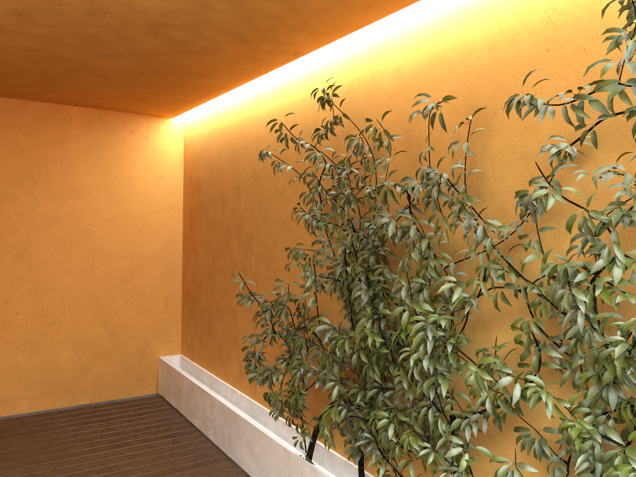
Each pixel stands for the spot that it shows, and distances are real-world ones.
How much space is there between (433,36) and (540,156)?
3.07 feet

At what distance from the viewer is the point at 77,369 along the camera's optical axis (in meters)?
5.55

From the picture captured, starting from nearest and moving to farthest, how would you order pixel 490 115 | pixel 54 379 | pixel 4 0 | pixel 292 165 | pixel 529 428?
pixel 529 428
pixel 490 115
pixel 4 0
pixel 292 165
pixel 54 379

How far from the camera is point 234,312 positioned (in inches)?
194

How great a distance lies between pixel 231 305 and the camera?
196 inches

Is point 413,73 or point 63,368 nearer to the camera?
point 413,73

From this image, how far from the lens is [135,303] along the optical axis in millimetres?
5845

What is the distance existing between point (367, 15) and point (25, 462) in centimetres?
404

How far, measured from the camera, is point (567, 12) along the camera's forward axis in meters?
2.20

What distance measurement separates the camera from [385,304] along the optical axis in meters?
2.76

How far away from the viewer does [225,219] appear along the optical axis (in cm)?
509

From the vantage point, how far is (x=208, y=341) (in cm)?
543

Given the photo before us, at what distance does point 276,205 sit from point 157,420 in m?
2.44

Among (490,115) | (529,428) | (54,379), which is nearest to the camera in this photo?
(529,428)

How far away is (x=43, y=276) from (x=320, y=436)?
368 cm

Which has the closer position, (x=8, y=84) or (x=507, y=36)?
(x=507, y=36)

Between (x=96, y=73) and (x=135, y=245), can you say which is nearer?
(x=96, y=73)

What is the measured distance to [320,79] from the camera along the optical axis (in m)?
3.74

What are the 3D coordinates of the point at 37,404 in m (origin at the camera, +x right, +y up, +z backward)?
(-2.73, -1.62, -5.37)

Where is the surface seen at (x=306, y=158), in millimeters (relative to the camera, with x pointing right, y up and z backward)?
(-70, 493, -3373)

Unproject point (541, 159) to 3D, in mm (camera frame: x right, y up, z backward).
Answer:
(935, 332, -2306)

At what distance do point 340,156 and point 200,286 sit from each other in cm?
269

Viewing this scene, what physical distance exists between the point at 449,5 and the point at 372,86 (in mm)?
670
